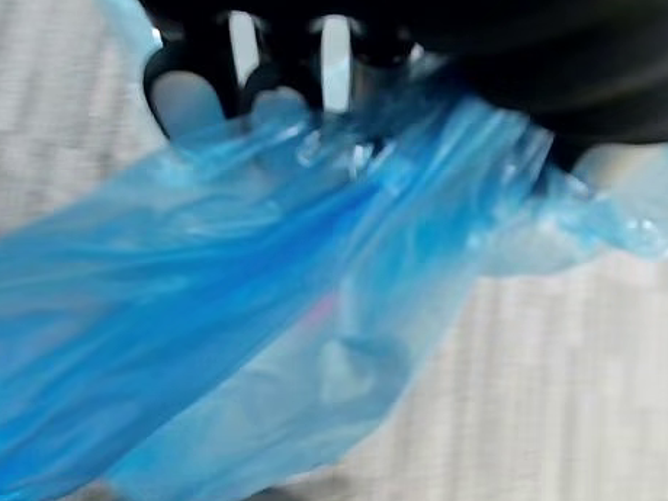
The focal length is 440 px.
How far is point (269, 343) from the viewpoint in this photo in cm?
11.8

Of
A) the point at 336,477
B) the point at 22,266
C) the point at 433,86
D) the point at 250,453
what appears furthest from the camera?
the point at 336,477

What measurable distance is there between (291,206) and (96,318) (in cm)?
5.8

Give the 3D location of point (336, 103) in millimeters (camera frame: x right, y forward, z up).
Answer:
(1, 96, 32)

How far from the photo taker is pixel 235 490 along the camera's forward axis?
0.17m

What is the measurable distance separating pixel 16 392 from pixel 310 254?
0.283 ft

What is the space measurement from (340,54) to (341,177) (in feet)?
0.09

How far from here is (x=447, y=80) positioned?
0.268ft

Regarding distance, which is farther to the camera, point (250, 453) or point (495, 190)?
point (250, 453)

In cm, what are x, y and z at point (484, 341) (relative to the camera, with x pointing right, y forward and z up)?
(26.4, 76.3, -16.0)

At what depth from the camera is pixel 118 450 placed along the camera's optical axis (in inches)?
4.98

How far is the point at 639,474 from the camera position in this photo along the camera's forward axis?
2.945 ft

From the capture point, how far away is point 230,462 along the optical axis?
161mm

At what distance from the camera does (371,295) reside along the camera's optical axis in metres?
0.10

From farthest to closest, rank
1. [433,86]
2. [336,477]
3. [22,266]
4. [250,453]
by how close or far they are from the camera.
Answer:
[336,477]
[250,453]
[22,266]
[433,86]

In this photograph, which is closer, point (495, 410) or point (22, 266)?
point (22, 266)

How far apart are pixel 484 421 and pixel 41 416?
755 mm

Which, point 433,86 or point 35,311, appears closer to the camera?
point 433,86

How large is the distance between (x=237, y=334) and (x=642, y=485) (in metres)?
1.14

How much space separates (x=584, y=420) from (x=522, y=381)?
185 millimetres

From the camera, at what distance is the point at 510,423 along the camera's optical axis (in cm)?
77.1

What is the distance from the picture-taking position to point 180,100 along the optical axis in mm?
86

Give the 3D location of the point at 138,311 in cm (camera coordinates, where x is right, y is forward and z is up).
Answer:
(-4.6, 10.5, -1.4)
